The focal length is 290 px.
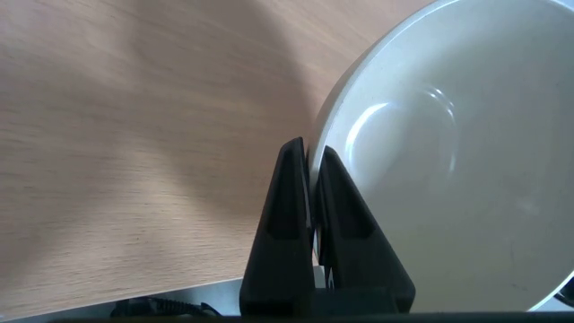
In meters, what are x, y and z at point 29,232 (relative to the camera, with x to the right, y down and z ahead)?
(-0.096, 0.026, 0.108)

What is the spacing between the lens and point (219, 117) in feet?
0.558

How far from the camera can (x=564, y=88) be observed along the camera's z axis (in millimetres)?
126

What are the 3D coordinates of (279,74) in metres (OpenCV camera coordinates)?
(-0.004, -0.064, 0.207)

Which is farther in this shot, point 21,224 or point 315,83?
point 315,83

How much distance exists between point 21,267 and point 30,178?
0.033m

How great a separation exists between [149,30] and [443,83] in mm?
154

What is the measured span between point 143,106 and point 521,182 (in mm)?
194

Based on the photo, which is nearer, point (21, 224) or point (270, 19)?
point (21, 224)

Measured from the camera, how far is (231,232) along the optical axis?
165 mm

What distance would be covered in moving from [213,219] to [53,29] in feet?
0.368

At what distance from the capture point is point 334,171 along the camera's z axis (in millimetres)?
90

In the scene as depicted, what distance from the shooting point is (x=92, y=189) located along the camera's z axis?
0.399ft

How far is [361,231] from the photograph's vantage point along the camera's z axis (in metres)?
0.075

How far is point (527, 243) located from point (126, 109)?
0.204m

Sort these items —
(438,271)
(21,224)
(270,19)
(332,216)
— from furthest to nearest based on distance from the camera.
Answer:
(270,19)
(438,271)
(21,224)
(332,216)

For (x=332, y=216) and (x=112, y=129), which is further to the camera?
(x=112, y=129)

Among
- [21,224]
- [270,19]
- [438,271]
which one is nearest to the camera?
[21,224]

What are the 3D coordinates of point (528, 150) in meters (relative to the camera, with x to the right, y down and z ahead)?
(0.122, -0.007, 0.144)

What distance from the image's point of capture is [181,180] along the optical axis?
0.148 m

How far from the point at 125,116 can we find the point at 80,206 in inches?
1.76

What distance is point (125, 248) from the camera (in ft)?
0.424

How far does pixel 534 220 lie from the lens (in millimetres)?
141
